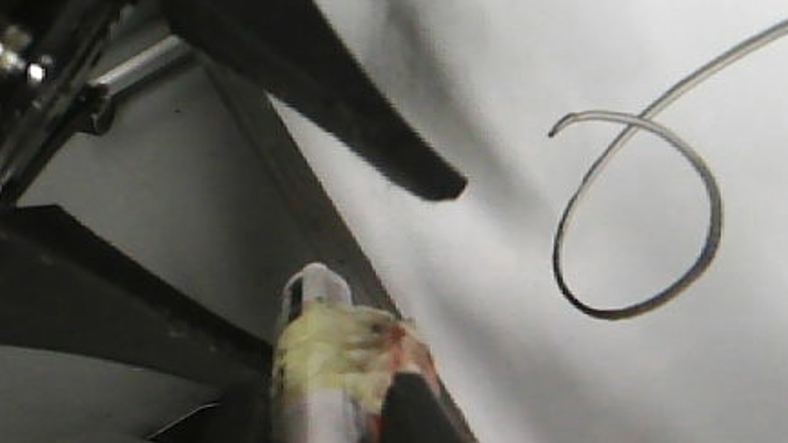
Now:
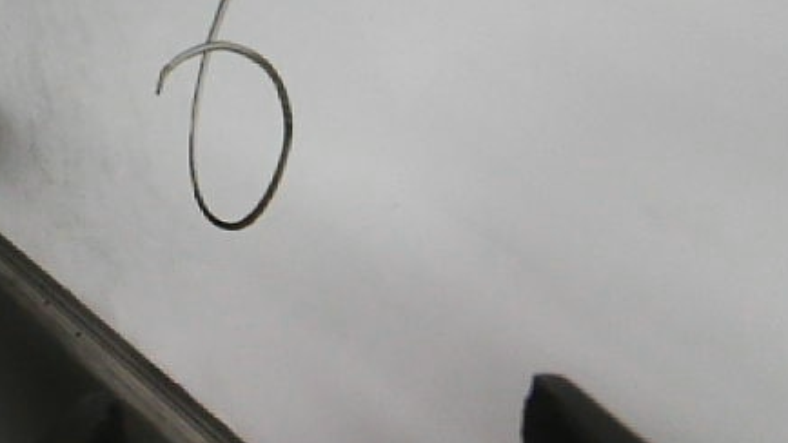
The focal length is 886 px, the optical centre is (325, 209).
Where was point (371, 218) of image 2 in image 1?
[775, 405]
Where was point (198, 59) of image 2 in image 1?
[618, 127]
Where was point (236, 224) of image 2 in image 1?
[597, 311]
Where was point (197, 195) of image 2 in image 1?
[555, 260]
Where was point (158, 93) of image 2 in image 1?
[551, 136]
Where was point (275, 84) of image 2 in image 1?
[710, 205]
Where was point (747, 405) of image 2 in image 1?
out of view
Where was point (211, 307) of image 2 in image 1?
[527, 369]
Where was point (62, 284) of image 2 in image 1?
[364, 252]
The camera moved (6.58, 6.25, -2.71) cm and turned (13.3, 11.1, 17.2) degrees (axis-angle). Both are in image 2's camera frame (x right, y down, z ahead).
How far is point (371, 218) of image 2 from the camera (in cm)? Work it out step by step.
Match in image 1: (775, 405)
Lens distortion: small
With the camera's turn undone = (775, 405) rotated by (-13.3, -11.1, -17.2) degrees = (664, 488)
Shift in x = 664 − 371 = 293 px
Pixels from centre = 664 − 325 = 339 px
Depth = (focal length × move right − pixels from centre × move ahead) ÷ shift = (886 × 6.58 − 339 × (-2.71)) ÷ 293 = (5829.88 − (-918.69)) ÷ 293 = 6748.57 ÷ 293 = 23.0 cm
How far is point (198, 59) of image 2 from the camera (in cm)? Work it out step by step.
Match in image 1: (618, 127)
Lens distortion: small
With the camera's turn undone = (618, 127) rotated by (-13.3, -11.1, -17.2) degrees = (433, 276)
Shift in x = 433 − 198 = 235 px
Pixels from centre = 433 − 325 = 108 px
Depth = (focal length × move right − pixels from centre × move ahead) ÷ shift = (886 × 6.58 − 108 × (-2.71)) ÷ 235 = (5829.88 − (-292.68)) ÷ 235 = 6122.56 ÷ 235 = 26.1 cm
